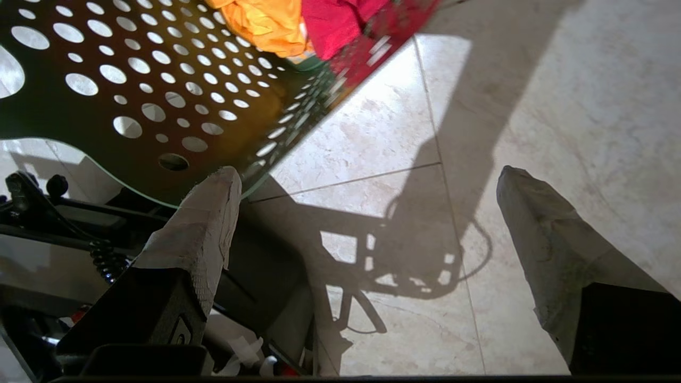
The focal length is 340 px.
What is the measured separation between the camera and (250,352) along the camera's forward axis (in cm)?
42.2

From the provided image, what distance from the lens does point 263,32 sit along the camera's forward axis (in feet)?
1.416

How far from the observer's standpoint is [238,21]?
0.423 metres

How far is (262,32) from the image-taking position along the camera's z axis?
432 millimetres

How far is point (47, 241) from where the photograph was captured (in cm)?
37.8

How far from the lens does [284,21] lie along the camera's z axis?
0.426m

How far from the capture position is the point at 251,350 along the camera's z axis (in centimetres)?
42.2

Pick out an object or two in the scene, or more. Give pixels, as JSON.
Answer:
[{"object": "pale floor tiles", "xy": [383, 133]}]

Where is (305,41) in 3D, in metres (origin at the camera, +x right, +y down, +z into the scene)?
(-0.048, -0.194, 0.446)

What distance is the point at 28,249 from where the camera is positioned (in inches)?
14.94
